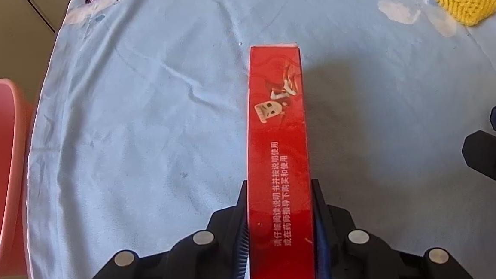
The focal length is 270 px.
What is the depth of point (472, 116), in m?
0.148
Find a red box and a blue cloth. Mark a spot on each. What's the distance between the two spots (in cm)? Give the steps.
Red box: pixel (279, 195), depth ≈ 9.3 cm
Blue cloth: pixel (138, 143), depth ≈ 14.6 cm
Difference in the image plane ≈ 8.9 cm
Depth difference = 14.6 − 9.3 = 5.3 cm
Distance = √(difference in the image plane² + depth difference²) = √(8.9² + 5.3²) = 10.4 cm
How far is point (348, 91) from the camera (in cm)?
15.7
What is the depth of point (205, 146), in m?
0.145
